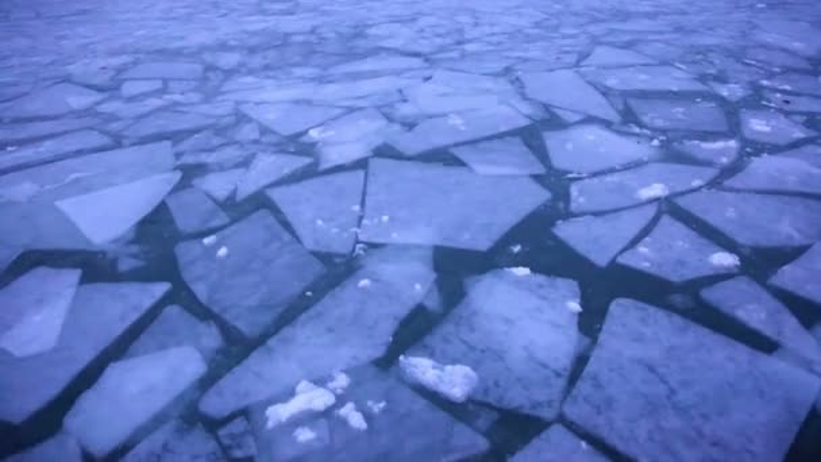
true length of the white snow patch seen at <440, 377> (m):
0.38
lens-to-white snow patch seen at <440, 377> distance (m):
2.72
